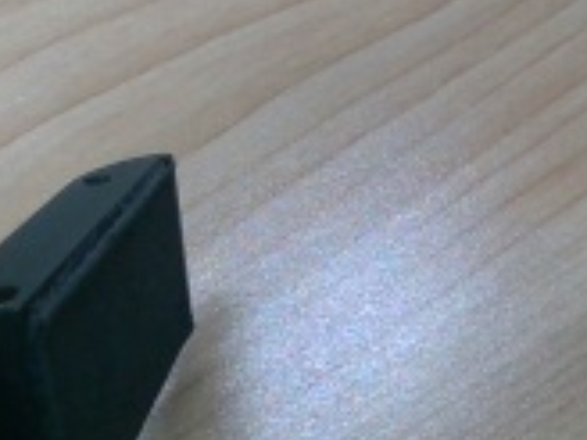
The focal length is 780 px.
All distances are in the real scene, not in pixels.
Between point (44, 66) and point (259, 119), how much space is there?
0.04 meters

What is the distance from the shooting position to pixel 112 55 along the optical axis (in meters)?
0.14

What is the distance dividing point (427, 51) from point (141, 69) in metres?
0.05

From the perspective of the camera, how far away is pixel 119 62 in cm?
13.8

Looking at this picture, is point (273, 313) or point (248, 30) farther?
point (248, 30)

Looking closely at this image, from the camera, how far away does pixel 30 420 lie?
0.07 meters

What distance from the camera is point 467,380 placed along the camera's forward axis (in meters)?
0.11

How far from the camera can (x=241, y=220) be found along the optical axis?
0.12m

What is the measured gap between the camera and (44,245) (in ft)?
0.26

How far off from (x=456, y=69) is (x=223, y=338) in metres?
0.06

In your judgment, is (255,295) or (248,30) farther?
(248,30)

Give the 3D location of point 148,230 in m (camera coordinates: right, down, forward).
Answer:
(-0.015, 0.001, 0.089)

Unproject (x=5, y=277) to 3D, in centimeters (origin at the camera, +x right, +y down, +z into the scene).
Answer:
(-2.5, 0.5, 7.3)

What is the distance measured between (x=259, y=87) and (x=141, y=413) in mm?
64

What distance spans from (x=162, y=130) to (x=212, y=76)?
13mm

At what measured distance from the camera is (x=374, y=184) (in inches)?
4.84

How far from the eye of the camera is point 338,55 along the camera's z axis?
135 mm

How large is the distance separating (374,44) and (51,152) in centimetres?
5.6

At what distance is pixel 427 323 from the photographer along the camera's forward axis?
0.11 meters

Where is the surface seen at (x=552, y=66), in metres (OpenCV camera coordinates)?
(0.045, -0.027, 0.131)
